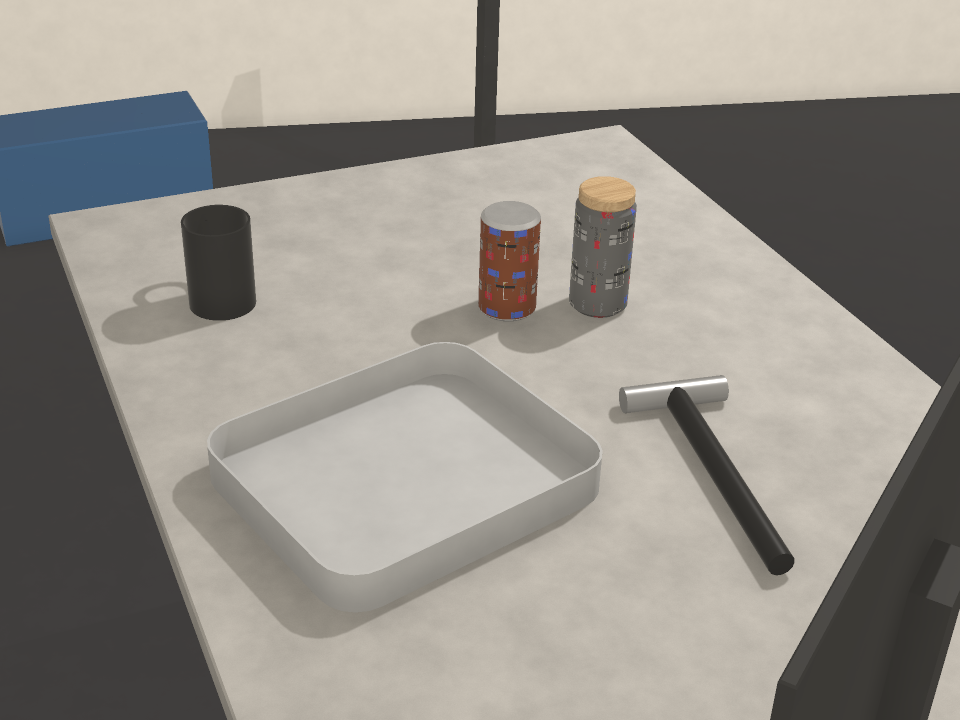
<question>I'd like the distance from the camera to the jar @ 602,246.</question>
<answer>1.53m.</answer>
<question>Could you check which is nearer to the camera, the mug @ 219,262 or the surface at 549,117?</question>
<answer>The mug @ 219,262.</answer>
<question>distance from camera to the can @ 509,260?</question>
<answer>1.53m.</answer>
